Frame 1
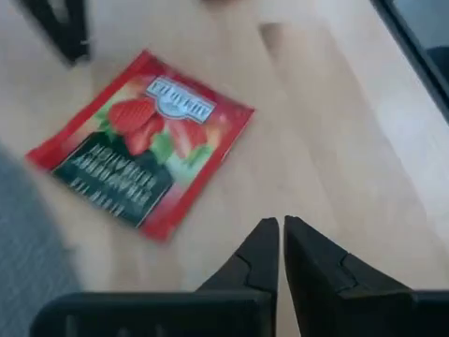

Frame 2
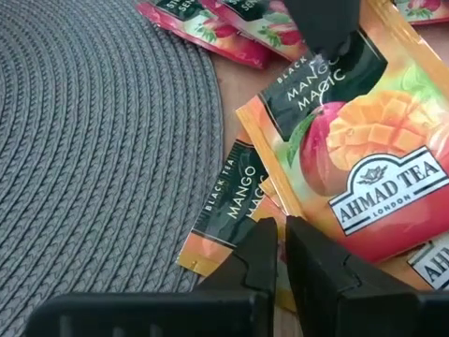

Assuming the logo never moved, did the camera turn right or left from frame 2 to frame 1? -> right
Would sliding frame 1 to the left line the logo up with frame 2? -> no
